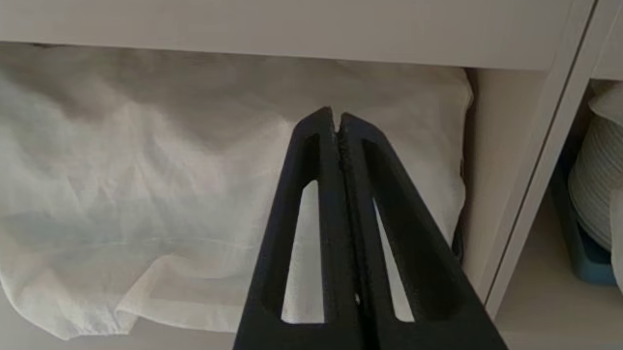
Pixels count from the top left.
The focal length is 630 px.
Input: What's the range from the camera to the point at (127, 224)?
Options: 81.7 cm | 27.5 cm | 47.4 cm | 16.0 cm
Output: 81.7 cm
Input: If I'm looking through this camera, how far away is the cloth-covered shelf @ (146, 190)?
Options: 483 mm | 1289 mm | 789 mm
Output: 789 mm
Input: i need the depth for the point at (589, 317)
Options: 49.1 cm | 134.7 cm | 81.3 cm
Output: 81.3 cm
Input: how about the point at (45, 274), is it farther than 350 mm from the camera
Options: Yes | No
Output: Yes
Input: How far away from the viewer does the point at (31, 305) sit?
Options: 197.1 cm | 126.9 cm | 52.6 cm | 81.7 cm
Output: 81.7 cm
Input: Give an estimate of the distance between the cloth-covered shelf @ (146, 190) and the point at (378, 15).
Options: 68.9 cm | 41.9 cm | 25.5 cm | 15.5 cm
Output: 41.9 cm
